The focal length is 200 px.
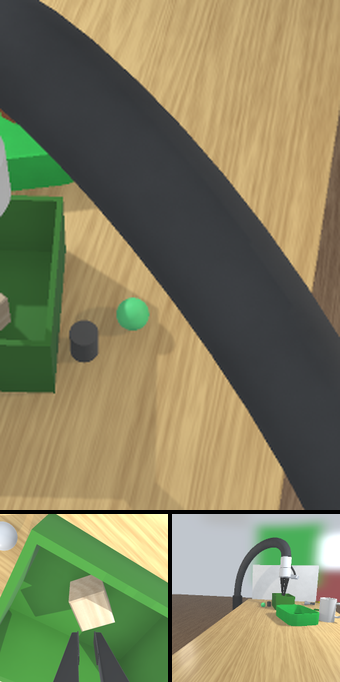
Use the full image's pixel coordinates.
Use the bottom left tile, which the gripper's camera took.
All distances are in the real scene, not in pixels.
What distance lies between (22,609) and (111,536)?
0.119 metres

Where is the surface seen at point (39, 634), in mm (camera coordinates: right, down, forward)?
(-47, 38, 210)

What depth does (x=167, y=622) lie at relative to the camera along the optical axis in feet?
0.704

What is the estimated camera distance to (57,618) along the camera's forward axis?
22.4 cm

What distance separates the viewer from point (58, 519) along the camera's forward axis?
0.163 metres

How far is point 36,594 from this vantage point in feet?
0.687

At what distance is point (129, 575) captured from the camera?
0.136 metres

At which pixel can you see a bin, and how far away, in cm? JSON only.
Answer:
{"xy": [53, 620], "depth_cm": 22.6}

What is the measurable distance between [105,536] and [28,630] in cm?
12.0

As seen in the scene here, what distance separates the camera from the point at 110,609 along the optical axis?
0.170m

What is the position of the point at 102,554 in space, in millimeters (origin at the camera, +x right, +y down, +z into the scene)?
(13, -31, 145)

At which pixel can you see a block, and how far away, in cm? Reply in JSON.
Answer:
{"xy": [90, 603], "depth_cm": 16.6}

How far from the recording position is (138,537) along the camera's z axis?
18.7 cm

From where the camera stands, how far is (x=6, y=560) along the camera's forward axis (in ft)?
0.635
